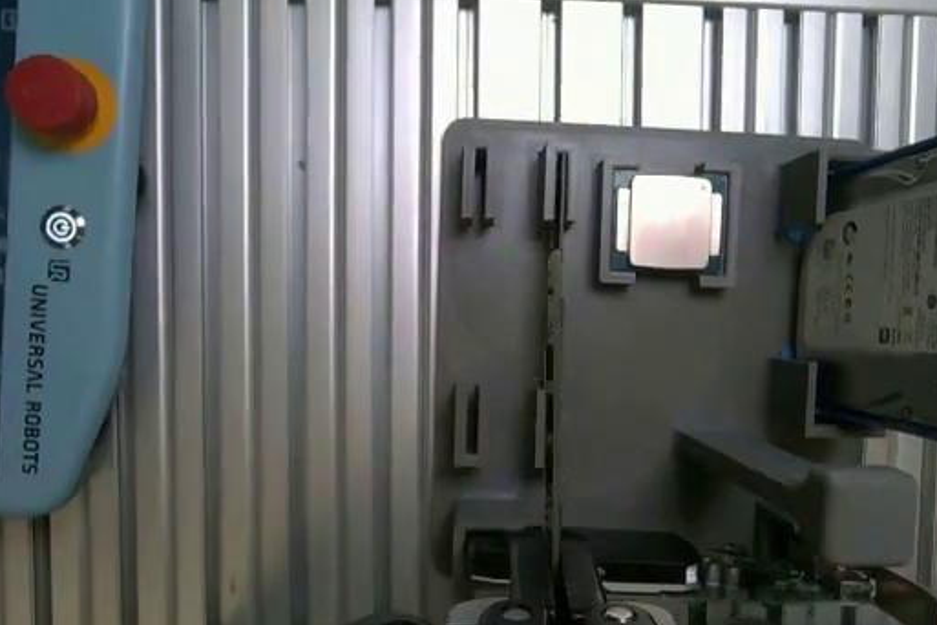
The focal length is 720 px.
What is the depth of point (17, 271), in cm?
29.2
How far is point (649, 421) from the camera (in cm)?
34.6
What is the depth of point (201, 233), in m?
0.338
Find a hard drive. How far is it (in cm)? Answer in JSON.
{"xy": [934, 291], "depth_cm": 25.1}
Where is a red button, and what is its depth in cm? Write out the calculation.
Position in the image: (48, 94)
Endpoints: (26, 129), (73, 68)
Size in the image = √((73 - 26)² + (129 - 68)²) = 77 px
True size ≈ 2.9 cm
Depth = focal length · true size / size in the image = 720 · 2.9 / 77 = 27.1 cm
